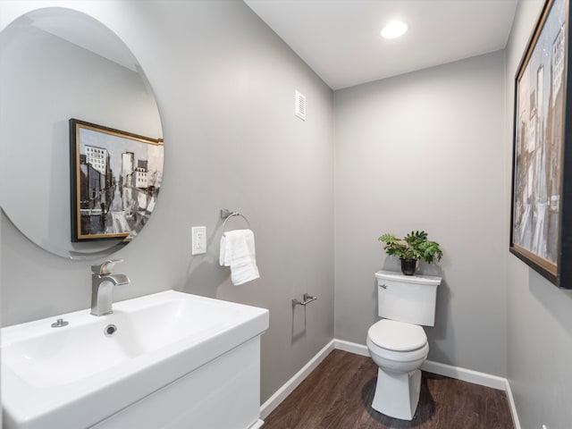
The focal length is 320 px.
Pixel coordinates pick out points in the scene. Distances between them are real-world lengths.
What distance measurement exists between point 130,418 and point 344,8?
210 centimetres

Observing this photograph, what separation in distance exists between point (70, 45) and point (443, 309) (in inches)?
106

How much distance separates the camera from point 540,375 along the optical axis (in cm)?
126

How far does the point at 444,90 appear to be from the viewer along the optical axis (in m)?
2.46

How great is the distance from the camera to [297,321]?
90.2 inches

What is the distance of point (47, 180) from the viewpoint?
978mm

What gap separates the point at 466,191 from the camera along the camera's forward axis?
7.77 ft

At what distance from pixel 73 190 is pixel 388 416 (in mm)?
2047

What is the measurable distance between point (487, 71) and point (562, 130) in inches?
72.4

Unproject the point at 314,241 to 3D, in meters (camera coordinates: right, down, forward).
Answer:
(0.23, 0.22, 2.55)

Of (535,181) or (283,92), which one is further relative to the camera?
(283,92)

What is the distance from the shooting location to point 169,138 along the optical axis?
4.43 ft

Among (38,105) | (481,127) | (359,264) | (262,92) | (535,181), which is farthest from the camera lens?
(359,264)

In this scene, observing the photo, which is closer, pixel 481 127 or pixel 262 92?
pixel 262 92

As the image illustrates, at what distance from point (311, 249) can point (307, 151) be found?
0.77m

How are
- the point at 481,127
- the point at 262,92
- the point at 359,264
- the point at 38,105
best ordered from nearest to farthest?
the point at 38,105, the point at 262,92, the point at 481,127, the point at 359,264

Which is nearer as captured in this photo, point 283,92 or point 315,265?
point 283,92

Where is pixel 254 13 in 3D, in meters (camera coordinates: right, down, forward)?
(-0.19, -1.19, 1.88)

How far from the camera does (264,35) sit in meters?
1.98

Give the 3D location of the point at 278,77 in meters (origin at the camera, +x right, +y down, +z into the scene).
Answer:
(-0.05, -0.91, 2.11)

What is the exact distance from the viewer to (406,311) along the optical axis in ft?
7.61

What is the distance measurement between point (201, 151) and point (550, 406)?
5.55 feet

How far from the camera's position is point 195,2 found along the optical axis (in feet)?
4.86
